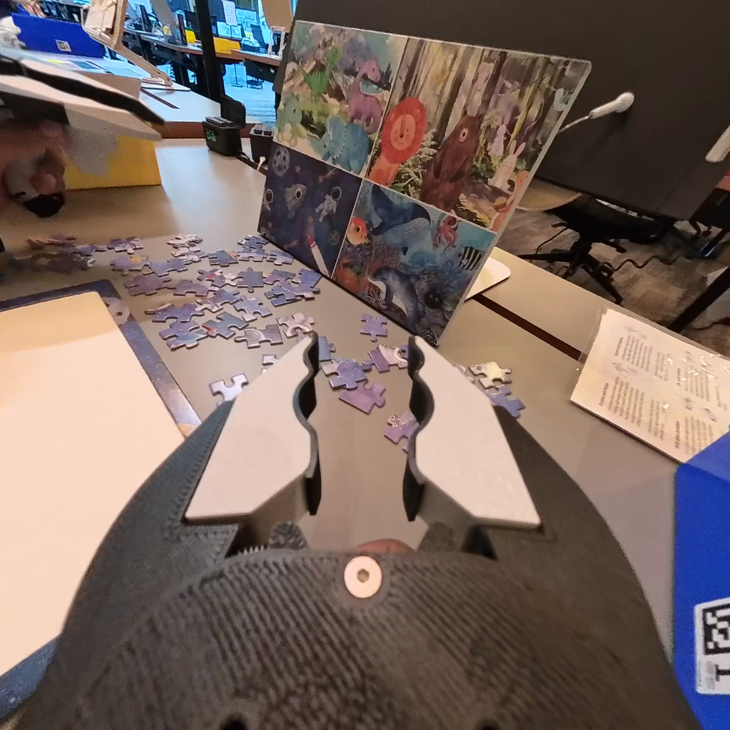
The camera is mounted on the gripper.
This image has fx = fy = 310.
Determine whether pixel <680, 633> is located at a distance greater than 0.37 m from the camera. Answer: no
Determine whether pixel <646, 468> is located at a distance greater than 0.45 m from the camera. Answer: no
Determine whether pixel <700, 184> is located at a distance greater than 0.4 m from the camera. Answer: no
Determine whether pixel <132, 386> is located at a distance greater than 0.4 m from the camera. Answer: no
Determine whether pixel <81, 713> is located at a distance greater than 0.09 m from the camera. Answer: no
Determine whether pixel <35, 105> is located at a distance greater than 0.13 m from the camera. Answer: yes
